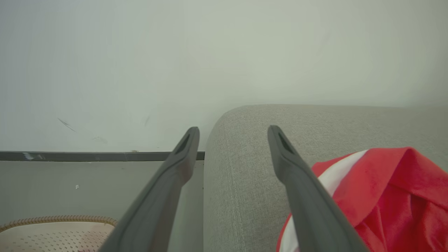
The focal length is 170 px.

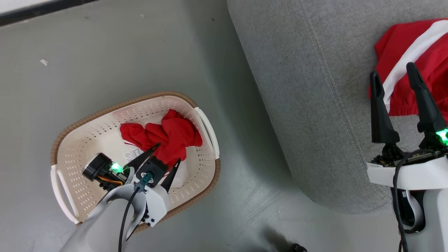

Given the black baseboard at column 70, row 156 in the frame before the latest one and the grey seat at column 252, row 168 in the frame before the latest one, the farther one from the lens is the black baseboard.
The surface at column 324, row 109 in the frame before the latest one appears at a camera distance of 366 mm.
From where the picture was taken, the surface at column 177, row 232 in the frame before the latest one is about 468 mm away.
